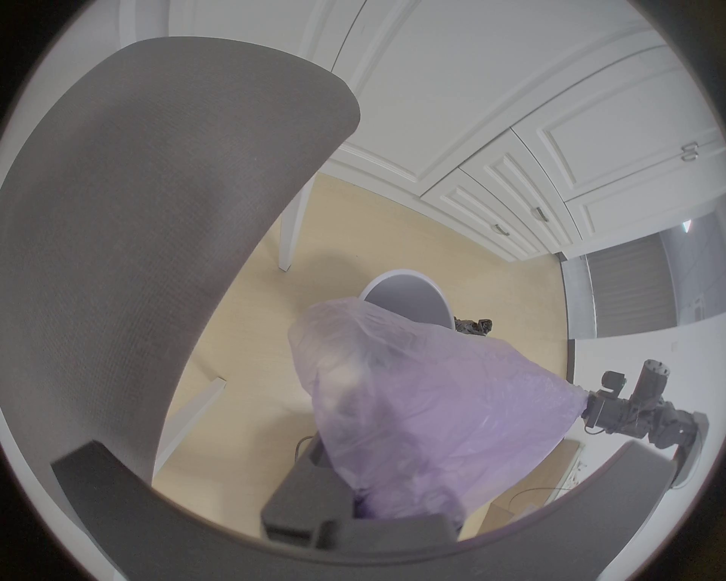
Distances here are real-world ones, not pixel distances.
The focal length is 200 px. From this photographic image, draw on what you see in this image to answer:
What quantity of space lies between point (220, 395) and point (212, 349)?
112mm

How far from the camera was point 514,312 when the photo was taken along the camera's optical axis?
3.111ft

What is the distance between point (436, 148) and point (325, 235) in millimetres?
392

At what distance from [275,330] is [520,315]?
4.242 feet

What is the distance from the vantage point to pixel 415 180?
56.0cm

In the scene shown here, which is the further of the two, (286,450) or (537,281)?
(537,281)

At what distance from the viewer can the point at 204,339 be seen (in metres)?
0.378

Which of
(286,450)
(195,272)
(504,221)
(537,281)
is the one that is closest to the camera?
(195,272)

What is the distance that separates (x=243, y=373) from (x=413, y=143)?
0.714 metres

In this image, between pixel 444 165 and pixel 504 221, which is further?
pixel 504 221

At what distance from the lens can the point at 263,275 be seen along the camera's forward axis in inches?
18.26

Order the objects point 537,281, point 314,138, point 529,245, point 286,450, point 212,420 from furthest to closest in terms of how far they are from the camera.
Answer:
point 537,281 → point 529,245 → point 286,450 → point 212,420 → point 314,138

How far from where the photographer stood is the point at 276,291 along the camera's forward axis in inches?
18.57

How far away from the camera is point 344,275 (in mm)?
557

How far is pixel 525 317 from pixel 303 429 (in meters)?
1.331

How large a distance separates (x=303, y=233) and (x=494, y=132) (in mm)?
567

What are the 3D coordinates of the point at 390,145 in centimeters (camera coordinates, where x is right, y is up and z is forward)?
(7.5, 38.6, 44.5)

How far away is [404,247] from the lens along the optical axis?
66.9cm

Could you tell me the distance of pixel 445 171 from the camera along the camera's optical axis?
49.9 cm

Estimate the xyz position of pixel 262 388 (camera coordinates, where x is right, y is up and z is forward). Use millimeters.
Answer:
(-241, -237, 414)

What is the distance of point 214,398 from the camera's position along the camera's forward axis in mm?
296

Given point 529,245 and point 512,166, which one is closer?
point 512,166

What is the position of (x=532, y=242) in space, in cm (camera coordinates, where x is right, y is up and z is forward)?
(80.1, 22.9, 73.1)
